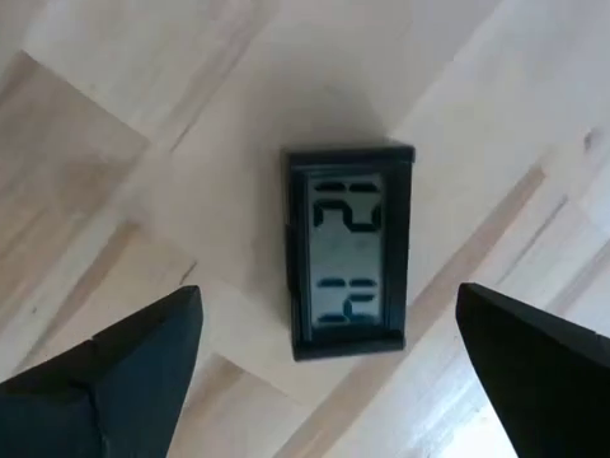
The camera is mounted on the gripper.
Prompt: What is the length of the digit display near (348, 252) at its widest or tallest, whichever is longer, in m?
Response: ~0.060m.

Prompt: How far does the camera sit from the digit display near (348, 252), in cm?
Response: ~11.6cm.

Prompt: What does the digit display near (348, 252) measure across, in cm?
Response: ~3.4cm.

